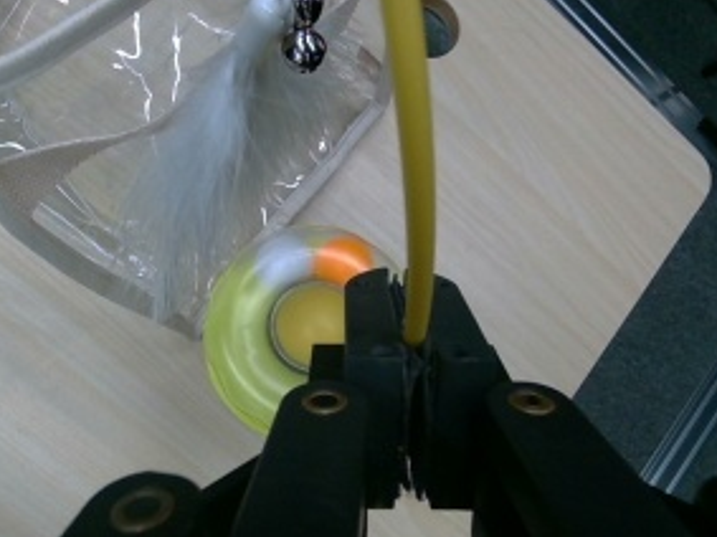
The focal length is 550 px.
In camera coordinates, the surface at (627, 530) has a depth of 2.0 in.
Of the surface at (196, 480) and the surface at (614, 34), the more remote from the camera is the surface at (614, 34).
The surface at (117, 371) is at a depth of 12.8 in.
Along the optical axis, the surface at (624, 442) is offset behind the surface at (69, 24) by 39.0 in.
The surface at (338, 150) has a depth from the camera of 14.3 in.
